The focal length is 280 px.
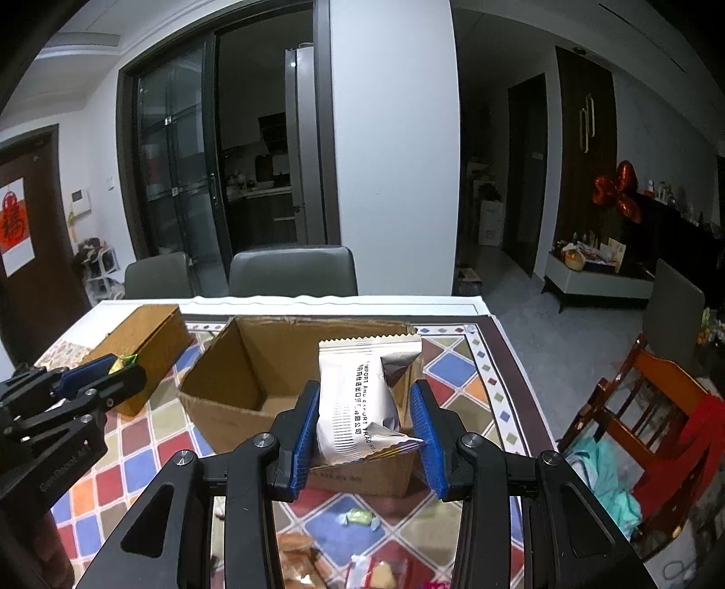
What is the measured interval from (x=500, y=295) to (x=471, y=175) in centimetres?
200.2

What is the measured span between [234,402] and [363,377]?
0.29 m

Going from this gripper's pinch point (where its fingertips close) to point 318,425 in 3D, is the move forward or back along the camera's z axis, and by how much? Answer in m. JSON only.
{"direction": "back", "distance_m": 0.036}

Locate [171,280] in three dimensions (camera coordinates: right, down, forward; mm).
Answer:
(-690, -113, 806)

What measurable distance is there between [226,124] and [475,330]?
385.7 cm

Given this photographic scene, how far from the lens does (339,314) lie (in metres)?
0.61

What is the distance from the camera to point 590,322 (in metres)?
1.73

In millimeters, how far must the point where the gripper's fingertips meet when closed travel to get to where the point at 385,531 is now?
222

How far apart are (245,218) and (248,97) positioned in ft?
5.43

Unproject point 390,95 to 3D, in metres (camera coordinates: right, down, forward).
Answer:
(0.107, -0.973, 0.976)

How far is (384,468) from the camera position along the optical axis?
0.720ft

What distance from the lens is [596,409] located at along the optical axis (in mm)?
368

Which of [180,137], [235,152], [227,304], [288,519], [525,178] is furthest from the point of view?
[235,152]

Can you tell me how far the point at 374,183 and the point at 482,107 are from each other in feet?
10.04

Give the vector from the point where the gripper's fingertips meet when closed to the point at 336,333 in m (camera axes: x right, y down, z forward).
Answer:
(-0.036, -0.012, 0.194)

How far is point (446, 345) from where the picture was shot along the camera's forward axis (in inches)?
19.93

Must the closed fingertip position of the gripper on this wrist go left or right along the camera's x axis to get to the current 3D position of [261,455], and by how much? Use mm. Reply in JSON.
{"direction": "left", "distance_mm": 30}

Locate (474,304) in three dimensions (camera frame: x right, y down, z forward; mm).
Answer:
(254, -18, 631)

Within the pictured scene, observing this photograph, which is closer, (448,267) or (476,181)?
(448,267)

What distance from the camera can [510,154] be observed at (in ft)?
8.13

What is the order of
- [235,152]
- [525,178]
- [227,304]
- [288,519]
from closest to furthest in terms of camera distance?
[288,519] < [227,304] < [525,178] < [235,152]

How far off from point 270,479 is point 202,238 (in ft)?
6.11

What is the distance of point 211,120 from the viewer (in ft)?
3.63

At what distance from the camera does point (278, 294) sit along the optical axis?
719 millimetres

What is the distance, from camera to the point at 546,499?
1.82 inches

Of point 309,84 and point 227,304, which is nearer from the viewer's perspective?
point 227,304

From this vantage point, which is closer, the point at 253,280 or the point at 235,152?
the point at 253,280
